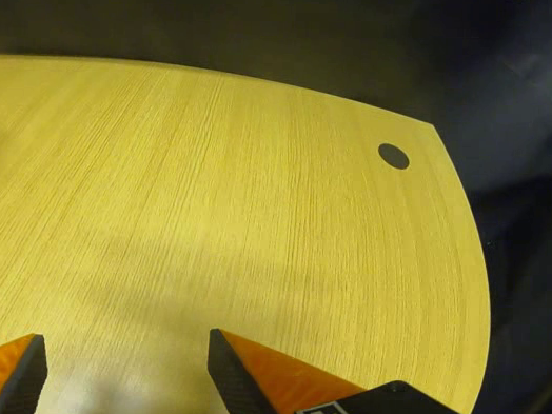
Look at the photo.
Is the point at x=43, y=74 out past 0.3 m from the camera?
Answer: yes
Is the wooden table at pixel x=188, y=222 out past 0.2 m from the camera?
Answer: yes
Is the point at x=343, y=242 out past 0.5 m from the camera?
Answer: no
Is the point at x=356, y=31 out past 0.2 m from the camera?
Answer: yes
